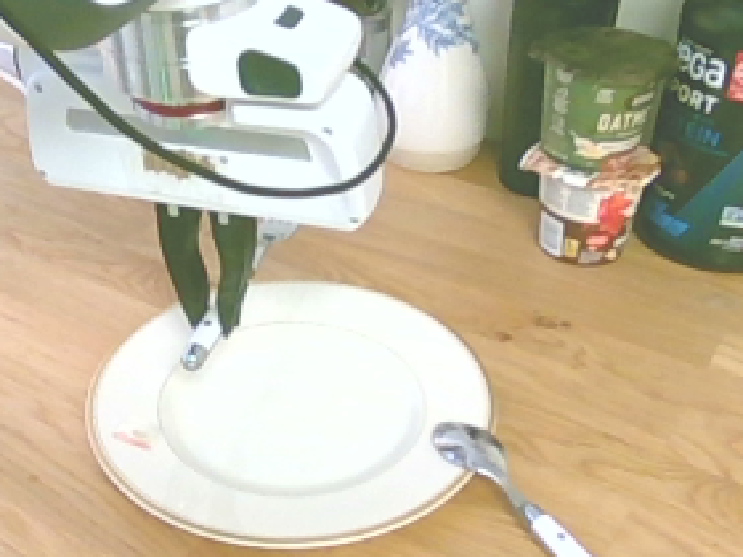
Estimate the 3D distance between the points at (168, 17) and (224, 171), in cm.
9.6
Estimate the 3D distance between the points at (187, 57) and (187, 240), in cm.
13.5
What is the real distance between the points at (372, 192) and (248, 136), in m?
0.071
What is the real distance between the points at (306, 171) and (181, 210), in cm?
9.0
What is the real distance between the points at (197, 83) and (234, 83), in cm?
1.8
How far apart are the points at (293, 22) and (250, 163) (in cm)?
7.6
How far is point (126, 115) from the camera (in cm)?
55.8
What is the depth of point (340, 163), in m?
0.521
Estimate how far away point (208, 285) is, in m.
0.632
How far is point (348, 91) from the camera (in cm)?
51.9
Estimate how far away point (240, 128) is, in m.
0.538
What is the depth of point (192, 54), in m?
0.490
